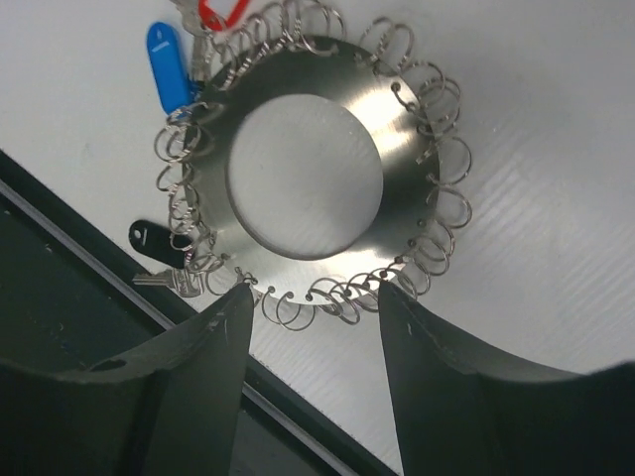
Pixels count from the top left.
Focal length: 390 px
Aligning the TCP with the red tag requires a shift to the left.
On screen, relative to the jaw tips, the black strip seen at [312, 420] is lower.
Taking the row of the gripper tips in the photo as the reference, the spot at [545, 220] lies above it.
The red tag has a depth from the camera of 7.6 inches.
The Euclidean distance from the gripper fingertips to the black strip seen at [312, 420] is 5.4 inches.
